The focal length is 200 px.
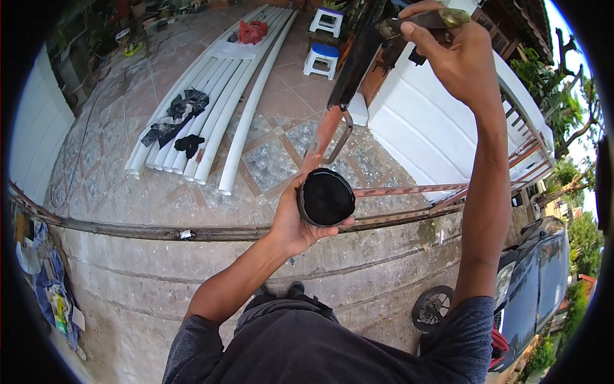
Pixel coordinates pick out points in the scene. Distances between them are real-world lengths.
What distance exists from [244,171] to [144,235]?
1.03m

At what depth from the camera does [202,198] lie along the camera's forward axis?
126.7 cm

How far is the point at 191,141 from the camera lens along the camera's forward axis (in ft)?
3.66

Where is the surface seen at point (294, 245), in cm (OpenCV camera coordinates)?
(-2.3, 8.8, 28.0)

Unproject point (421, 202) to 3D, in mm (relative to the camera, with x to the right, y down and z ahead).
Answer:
(1087, 171, 1697)

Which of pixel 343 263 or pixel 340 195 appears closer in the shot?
pixel 340 195

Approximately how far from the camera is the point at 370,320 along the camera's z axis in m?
1.28

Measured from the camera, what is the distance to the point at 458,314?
0.552ft

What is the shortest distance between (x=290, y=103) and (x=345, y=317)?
6.034 feet

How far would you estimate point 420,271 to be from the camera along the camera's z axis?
1.49 metres

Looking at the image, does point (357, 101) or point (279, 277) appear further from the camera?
point (357, 101)

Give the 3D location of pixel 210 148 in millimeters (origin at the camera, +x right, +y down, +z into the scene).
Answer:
(-669, -248, 1180)

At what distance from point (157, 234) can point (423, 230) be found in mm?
2332

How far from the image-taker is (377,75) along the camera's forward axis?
57.79 inches

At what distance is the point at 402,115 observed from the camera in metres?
1.33

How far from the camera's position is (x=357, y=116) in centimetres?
166.6

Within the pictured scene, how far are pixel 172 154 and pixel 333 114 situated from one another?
124.3 cm

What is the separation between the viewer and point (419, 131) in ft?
4.37

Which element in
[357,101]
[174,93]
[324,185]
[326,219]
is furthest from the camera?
[357,101]

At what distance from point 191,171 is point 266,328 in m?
1.10

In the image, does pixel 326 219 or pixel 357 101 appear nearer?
pixel 326 219

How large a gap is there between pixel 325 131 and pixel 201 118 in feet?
4.17

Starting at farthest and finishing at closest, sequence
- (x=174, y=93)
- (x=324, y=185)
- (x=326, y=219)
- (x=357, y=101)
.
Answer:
(x=357, y=101)
(x=174, y=93)
(x=324, y=185)
(x=326, y=219)
